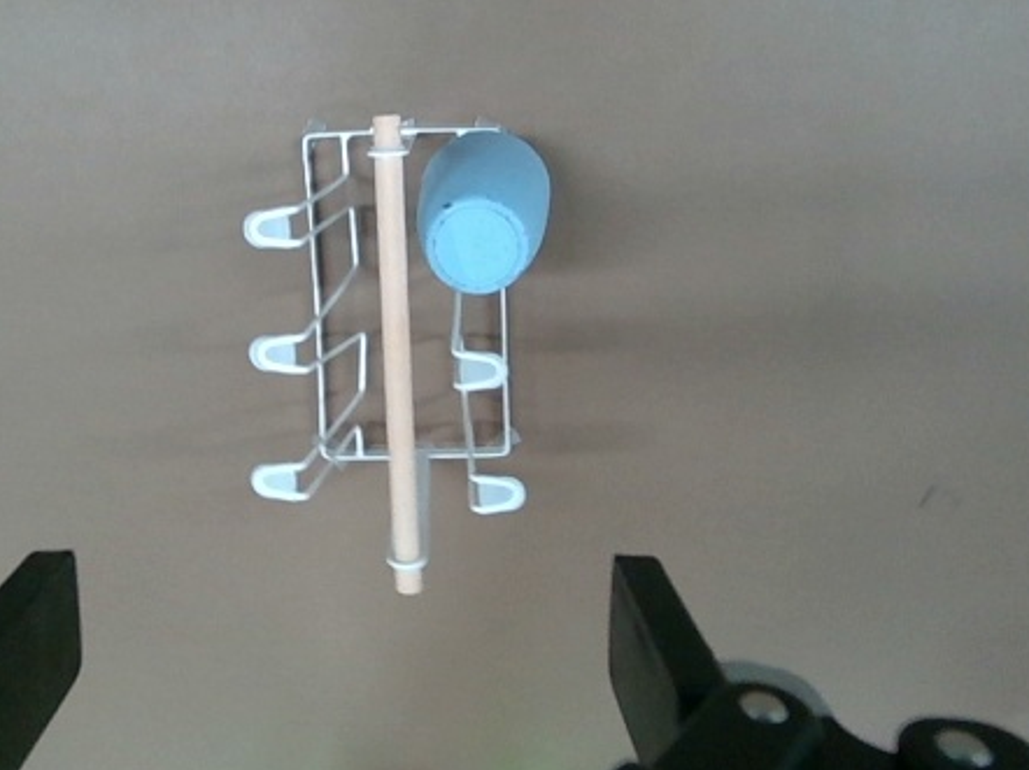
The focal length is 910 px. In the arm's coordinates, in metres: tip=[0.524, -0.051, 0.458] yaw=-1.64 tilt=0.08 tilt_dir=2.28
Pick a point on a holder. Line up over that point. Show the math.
Holder: pixel (394, 375)
Where the gripper would land: (425, 261)
Gap right in the image ≈ -0.011 m
Gap up in the image ≈ -0.035 m
Image right, in the arm's axes = (cos(yaw), sin(yaw)) = (cos(-1.64), sin(-1.64)) = (-0.069, -0.998)
Image up, in the arm's axes = (-sin(yaw), cos(yaw)) = (0.998, -0.069)
Move = gap right × image right + gap up × image up = -0.011 × (-0.069, -0.998) + (-0.035) × (0.998, -0.069) = (-0.034, 0.013) m
Goal = tip + move = (0.524, -0.051) + (-0.034, 0.013) = (0.490, -0.038) m
Distance to move = √((-0.034)² + 0.013²) = 0.036 m
Already lined up (within 0.02 m)? 0.036 ≥ 0.02, so no
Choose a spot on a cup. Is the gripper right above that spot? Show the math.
Cup: pixel (485, 215)
Where the gripper would land: (425, 261)
Gap right in the image ≈ 0.036 m
Gap up in the image ≈ 0.046 m
Image right, in the arm's axes = (cos(yaw), sin(yaw)) = (cos(-1.64), sin(-1.64)) = (-0.069, -0.998)
Image up, in the arm's axes = (-sin(yaw), cos(yaw)) = (0.998, -0.069)
Move = gap right × image right + gap up × image up = 0.036 × (-0.069, -0.998) + 0.046 × (0.998, -0.069) = (0.043, -0.039) m
Goal = tip + move = (0.524, -0.051) + (0.043, -0.039) = (0.567, -0.090) m
Distance to move = √(0.043² + (-0.039)²) = 0.058 m
Lined up (within 0.02 m)? 0.058 ≥ 0.02, so no
